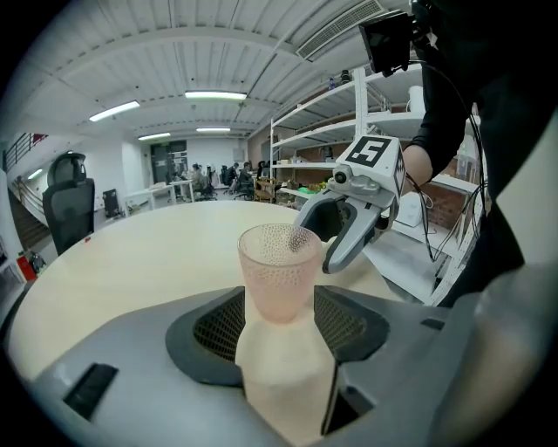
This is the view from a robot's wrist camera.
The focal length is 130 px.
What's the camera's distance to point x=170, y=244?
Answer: approximately 28.5 cm
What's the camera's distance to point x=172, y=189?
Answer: approximately 203.9 cm
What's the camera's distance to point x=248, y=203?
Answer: approximately 66.1 cm
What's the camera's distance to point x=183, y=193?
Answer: approximately 362.1 cm
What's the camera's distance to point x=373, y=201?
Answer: approximately 15.0 cm
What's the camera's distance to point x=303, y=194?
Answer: approximately 189.3 cm
